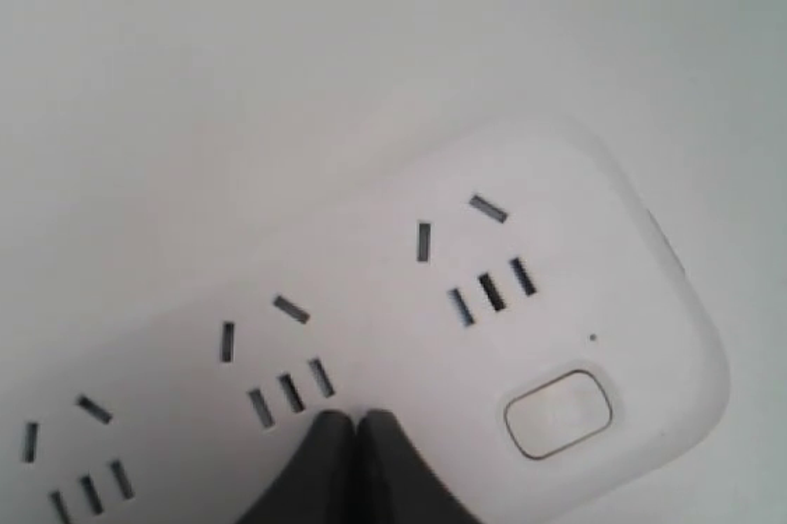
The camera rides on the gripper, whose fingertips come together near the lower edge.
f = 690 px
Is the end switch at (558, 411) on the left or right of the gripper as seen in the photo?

Right

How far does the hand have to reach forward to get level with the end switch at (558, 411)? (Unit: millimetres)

About 11mm

